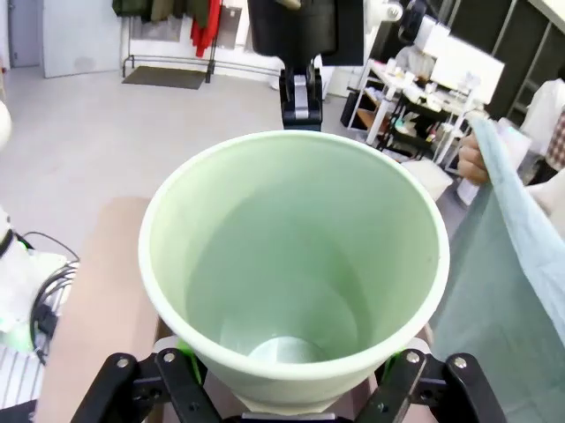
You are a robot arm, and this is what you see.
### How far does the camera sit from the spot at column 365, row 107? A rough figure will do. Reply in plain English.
From where the picture was taken, the spot at column 365, row 107 is about 3.1m away.

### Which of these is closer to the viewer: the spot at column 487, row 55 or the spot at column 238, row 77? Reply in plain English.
Of the two, the spot at column 487, row 55 and the spot at column 238, row 77, the one nearest the camera is the spot at column 487, row 55.

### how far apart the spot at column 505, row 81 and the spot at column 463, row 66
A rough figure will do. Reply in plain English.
The distance of the spot at column 505, row 81 from the spot at column 463, row 66 is about 2.4m.

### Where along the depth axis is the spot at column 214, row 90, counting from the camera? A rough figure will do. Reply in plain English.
The distance from the camera to the spot at column 214, row 90 comes out to 3.1m.

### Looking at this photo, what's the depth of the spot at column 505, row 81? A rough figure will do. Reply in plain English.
Along the camera's viewing axis, the spot at column 505, row 81 is 3.7m out.

